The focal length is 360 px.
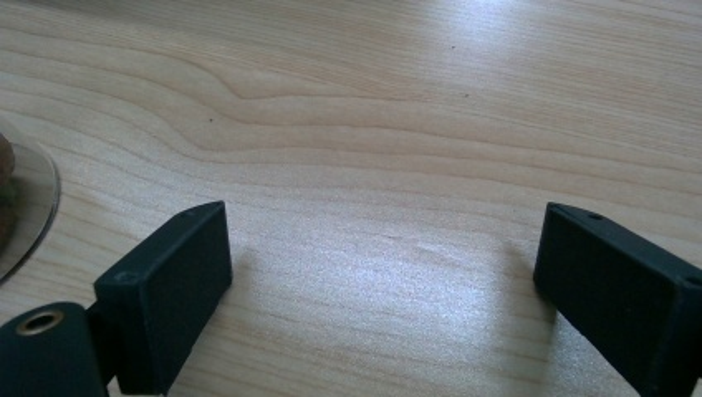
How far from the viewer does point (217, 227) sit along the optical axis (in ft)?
0.266

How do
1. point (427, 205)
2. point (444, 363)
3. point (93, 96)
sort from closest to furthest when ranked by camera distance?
1. point (444, 363)
2. point (427, 205)
3. point (93, 96)

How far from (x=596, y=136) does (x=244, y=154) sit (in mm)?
122

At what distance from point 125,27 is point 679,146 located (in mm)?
217

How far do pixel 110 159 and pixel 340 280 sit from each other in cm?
8.7

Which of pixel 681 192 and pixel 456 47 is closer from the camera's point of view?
pixel 681 192

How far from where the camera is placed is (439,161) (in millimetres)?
119

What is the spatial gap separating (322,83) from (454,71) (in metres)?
0.051

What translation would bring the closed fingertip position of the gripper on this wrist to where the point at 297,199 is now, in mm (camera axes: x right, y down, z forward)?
(-25, -6, 0)

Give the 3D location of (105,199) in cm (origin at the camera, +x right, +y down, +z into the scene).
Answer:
(-7.7, 0.0, 11.2)

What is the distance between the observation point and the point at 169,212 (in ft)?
0.362

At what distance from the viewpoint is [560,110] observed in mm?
130

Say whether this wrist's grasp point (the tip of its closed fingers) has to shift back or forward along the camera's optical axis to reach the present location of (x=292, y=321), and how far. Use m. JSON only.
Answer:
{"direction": "back", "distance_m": 0.017}

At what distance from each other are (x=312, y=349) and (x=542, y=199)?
0.083 metres

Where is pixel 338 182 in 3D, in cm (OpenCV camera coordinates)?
(-0.4, -0.5, 11.5)

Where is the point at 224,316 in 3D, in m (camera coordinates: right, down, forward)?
(-0.033, 0.032, 0.096)

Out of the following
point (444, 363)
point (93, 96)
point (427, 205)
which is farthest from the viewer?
point (93, 96)

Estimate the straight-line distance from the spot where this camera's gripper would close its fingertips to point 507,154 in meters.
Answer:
0.050

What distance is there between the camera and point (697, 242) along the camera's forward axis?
106mm

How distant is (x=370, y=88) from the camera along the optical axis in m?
0.134

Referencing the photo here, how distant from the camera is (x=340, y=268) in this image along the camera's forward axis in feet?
0.334

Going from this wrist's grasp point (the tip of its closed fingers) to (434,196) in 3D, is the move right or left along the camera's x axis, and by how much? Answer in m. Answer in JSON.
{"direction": "right", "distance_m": 0.018}

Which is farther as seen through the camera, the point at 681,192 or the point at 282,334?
the point at 681,192

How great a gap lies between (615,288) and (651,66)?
0.404 ft

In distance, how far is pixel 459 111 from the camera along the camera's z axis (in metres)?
0.129

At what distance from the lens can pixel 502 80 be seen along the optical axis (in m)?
0.136
